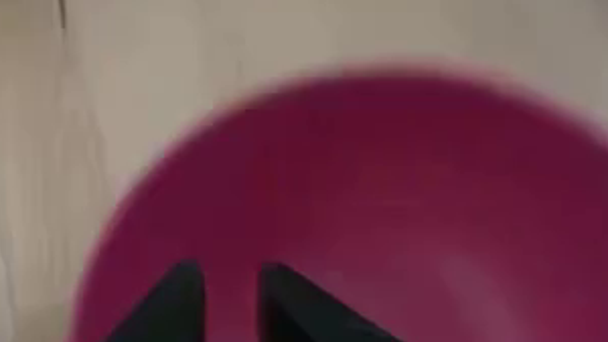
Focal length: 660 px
Operator: What's the camera's distance to point column 163, row 286 (cm)?
Robot: roughly 9.1 cm
Operator: How far away does point column 242, row 104 sit from the point where this was shot (cm)?
Robot: roughly 17.0 cm
Operator: how far apart point column 163, row 286 and point column 59, row 136
(in cm)
Robot: roughly 17.3 cm
Operator: Tell which is farther away: point column 59, row 136 or point column 420, row 144.
Robot: point column 59, row 136
